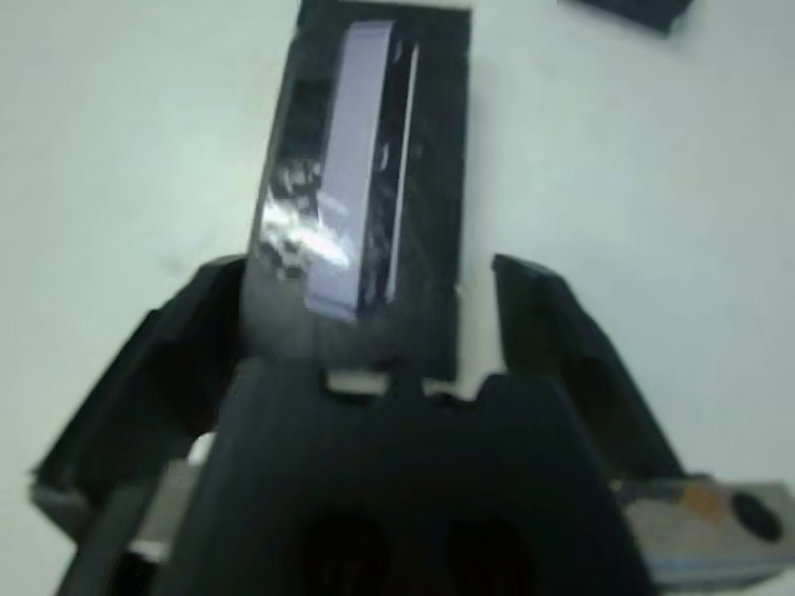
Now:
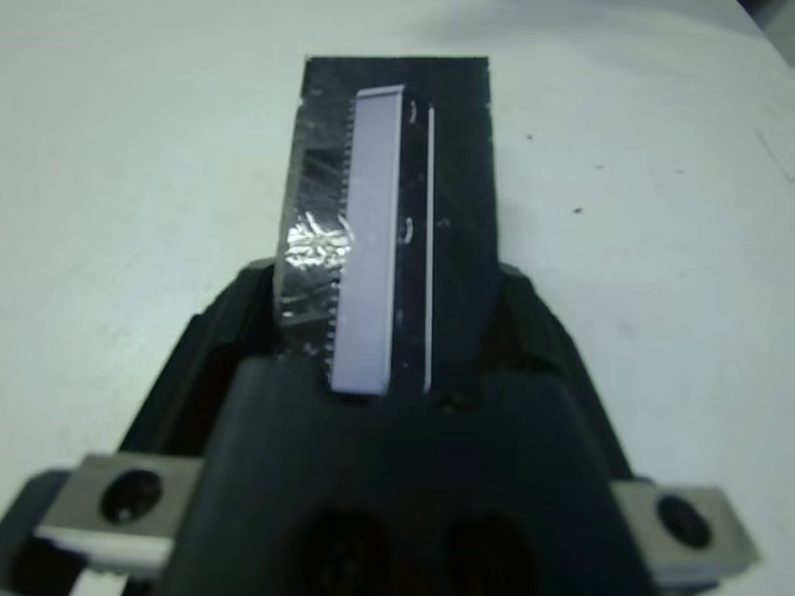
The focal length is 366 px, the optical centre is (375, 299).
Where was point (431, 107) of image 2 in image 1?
moved
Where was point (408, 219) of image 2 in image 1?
moved
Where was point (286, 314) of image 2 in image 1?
moved
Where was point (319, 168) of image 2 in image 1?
moved
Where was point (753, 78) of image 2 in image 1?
out of view
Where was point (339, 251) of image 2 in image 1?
moved
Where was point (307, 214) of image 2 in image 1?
moved
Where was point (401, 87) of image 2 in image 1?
moved
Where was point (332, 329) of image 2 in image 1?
moved
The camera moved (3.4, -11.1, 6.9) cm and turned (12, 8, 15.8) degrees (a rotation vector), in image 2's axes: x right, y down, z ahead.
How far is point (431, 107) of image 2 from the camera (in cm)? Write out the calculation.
In image 1: it moved, so can't triangulate
Depth ≈ 11.2 cm
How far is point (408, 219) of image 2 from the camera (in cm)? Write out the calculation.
In image 1: it moved, so can't triangulate
Depth ≈ 9.8 cm
